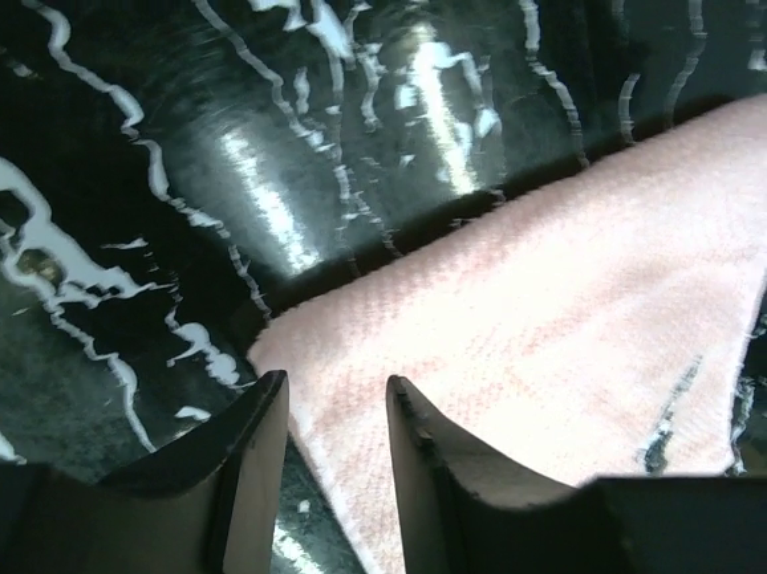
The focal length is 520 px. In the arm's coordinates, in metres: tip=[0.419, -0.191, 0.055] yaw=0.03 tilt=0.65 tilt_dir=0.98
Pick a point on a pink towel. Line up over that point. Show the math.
Pink towel: pixel (576, 325)
Where the gripper would land: (304, 353)
Error right in the picture ≈ 0.131 m
Error up in the picture ≈ -0.011 m (measured parallel to the ground, though from here the point appears above the landing spot)
Picture right, in the arm's axes = (cos(yaw), sin(yaw)) = (cos(0.03), sin(0.03)) = (1.000, 0.030)
Picture up, in the arm's axes = (-sin(yaw), cos(yaw)) = (-0.030, 1.000)
Move = error right · picture right + error up · picture up = 0.131 · (1.000, 0.030) + (-0.011) · (-0.030, 1.000) = (0.131, -0.007) m
New position = tip + move = (0.419, -0.191) + (0.131, -0.007) = (0.550, -0.198) m
Distance to move = √(0.131² + (-0.007)²) = 0.131 m
Already lined up (within 0.02 m)? 0.131 ≥ 0.02, so no
